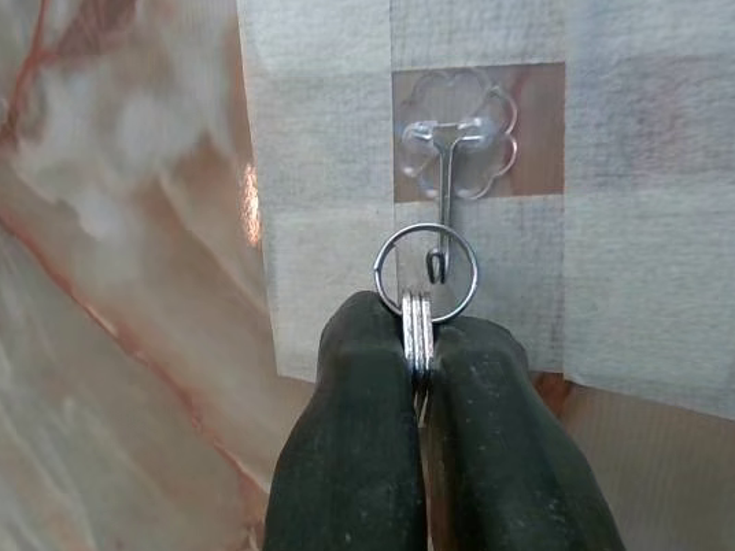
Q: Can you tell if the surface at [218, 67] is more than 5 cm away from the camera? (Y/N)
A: Y
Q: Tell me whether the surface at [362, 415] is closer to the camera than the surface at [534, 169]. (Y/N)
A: Y
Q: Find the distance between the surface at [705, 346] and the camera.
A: Maybe 8.6 cm.
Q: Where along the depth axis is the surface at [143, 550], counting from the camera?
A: Roughly 17.3 cm from the viewpoint.
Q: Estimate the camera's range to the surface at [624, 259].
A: 8.9 cm from the camera.
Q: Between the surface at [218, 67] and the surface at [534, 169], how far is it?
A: Roughly 6.6 cm.
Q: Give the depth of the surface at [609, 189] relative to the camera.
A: That's 8.8 cm.
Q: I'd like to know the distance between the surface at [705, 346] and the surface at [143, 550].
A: approx 17.0 cm
